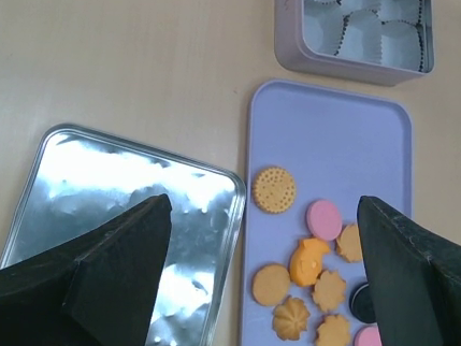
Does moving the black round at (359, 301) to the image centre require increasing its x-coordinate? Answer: no
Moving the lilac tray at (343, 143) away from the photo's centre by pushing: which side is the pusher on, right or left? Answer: left
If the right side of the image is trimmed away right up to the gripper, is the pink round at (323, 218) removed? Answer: yes
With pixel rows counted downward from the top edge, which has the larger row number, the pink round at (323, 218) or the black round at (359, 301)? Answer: the black round
